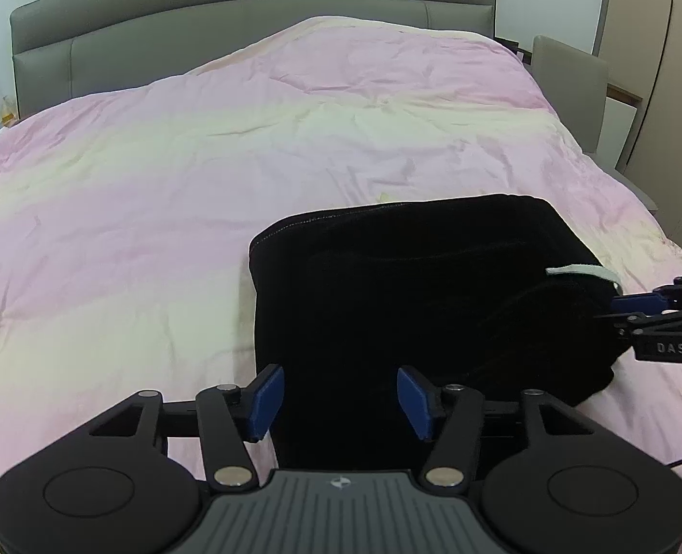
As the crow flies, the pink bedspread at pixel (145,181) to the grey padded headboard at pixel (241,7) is 87.6cm.
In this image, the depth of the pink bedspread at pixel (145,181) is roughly 49.4cm.
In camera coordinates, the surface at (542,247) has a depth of 30.6cm.
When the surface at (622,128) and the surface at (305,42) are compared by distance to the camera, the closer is the surface at (305,42).
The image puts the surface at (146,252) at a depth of 38.6cm.
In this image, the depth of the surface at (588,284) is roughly 26.6cm.
